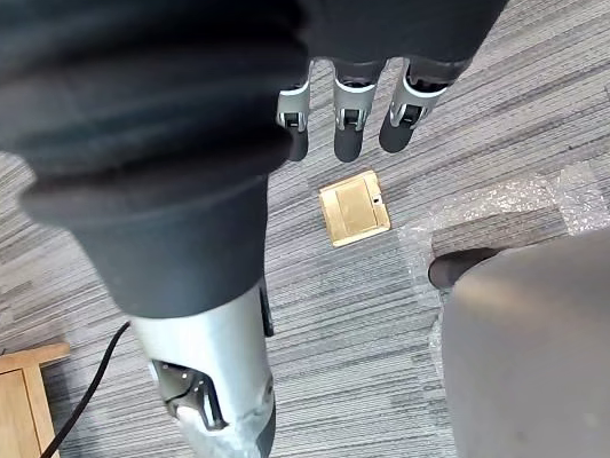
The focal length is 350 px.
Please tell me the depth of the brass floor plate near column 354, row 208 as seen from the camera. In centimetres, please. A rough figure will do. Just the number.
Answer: 63
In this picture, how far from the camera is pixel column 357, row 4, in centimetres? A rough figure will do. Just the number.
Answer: 6
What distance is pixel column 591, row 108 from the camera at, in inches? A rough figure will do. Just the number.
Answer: 21
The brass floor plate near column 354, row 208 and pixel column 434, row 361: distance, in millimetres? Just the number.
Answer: 294
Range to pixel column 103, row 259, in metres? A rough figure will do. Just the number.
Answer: 0.06
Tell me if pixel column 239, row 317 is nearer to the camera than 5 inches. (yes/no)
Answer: Yes.
